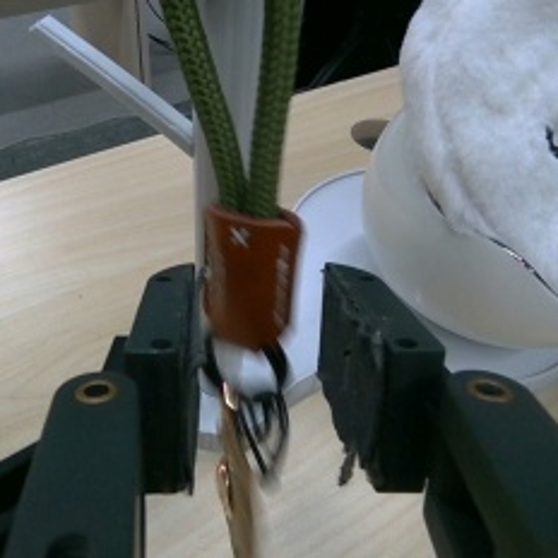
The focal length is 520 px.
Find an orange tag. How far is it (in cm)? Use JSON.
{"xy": [251, 244], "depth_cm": 9.3}
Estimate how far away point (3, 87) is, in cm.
168.7
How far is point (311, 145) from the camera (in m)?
0.390
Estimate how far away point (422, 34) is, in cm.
18.6
